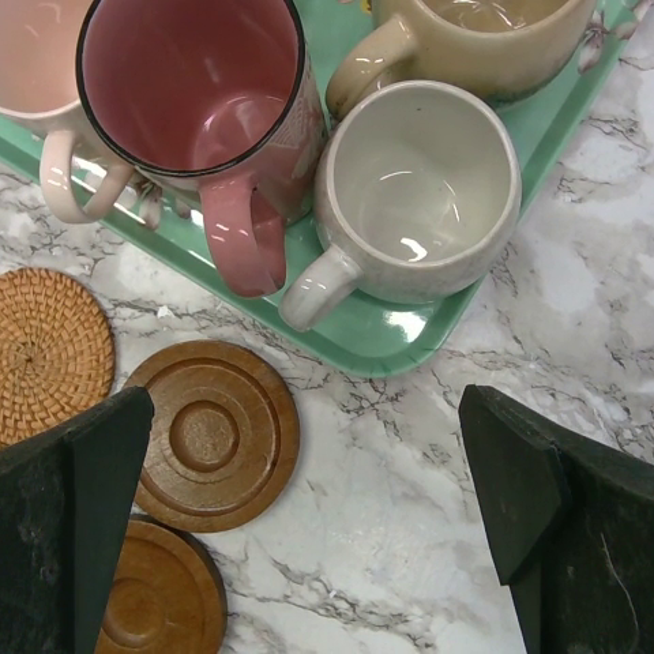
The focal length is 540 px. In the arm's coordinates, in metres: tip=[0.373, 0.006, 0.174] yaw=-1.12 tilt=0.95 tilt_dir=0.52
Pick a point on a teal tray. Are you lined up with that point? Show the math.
Teal tray: pixel (371, 337)
Going straight down, the gripper lands at: (341, 379)
Gap right in the image ~ 0.018 m
Gap up in the image ~ 0.024 m
Image right, in the arm's axes = (cos(yaw), sin(yaw)) = (cos(-1.12), sin(-1.12)) = (0.436, -0.900)
Image up, in the arm's axes = (-sin(yaw), cos(yaw)) = (0.900, 0.436)
Move = gap right * image right + gap up * image up = 0.018 * (0.436, -0.900) + 0.024 * (0.900, 0.436) = (0.029, -0.006) m
Goal = tip + move = (0.373, 0.006) + (0.029, -0.006) = (0.402, 0.000) m
Distance to move = sqrt(0.029**2 + (-0.006)**2) = 0.030 m
Lined up (within 0.02 m)? 0.030 >= 0.02, so no
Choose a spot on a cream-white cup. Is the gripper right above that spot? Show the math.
Cream-white cup: pixel (418, 173)
Going straight down, the gripper lands at: (341, 379)
Gap right in the image ~ 0.045 m
Gap up in the image ~ 0.111 m
Image right, in the arm's axes = (cos(yaw), sin(yaw)) = (cos(-1.12), sin(-1.12)) = (0.436, -0.900)
Image up, in the arm's axes = (-sin(yaw), cos(yaw)) = (0.900, 0.436)
Move = gap right * image right + gap up * image up = 0.045 * (0.436, -0.900) + 0.111 * (0.900, 0.436) = (0.120, 0.008) m
Goal = tip + move = (0.373, 0.006) + (0.120, 0.008) = (0.493, 0.014) m
Distance to move = sqrt(0.120**2 + 0.008**2) = 0.120 m
Lined up (within 0.02 m)? 0.120 >= 0.02, so no
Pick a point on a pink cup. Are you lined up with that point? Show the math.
Pink cup: pixel (198, 89)
Going straight down, the gripper lands at: (341, 379)
Gap right in the image ~ -0.067 m
Gap up in the image ~ 0.149 m
Image right, in the arm's axes = (cos(yaw), sin(yaw)) = (cos(-1.12), sin(-1.12)) = (0.436, -0.900)
Image up, in the arm's axes = (-sin(yaw), cos(yaw)) = (0.900, 0.436)
Move = gap right * image right + gap up * image up = -0.067 * (0.436, -0.900) + 0.149 * (0.900, 0.436) = (0.105, 0.125) m
Goal = tip + move = (0.373, 0.006) + (0.105, 0.125) = (0.478, 0.131) m
Distance to move = sqrt(0.105**2 + 0.125**2) = 0.163 m
Lined up (within 0.02 m)? 0.163 >= 0.02, so no
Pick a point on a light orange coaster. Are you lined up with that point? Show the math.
Light orange coaster: pixel (32, 348)
Going straight down, the gripper lands at: (341, 379)
Gap right in the image ~ -0.185 m
Gap up in the image ~ 0.021 m
Image right, in the arm's axes = (cos(yaw), sin(yaw)) = (cos(-1.12), sin(-1.12)) = (0.436, -0.900)
Image up, in the arm's axes = (-sin(yaw), cos(yaw)) = (0.900, 0.436)
Move = gap right * image right + gap up * image up = -0.185 * (0.436, -0.900) + 0.021 * (0.900, 0.436) = (-0.062, 0.176) m
Goal = tip + move = (0.373, 0.006) + (-0.062, 0.176) = (0.311, 0.182) m
Distance to move = sqrt((-0.062)**2 + 0.176**2) = 0.187 m
Lined up (within 0.02 m)? 0.187 >= 0.02, so no
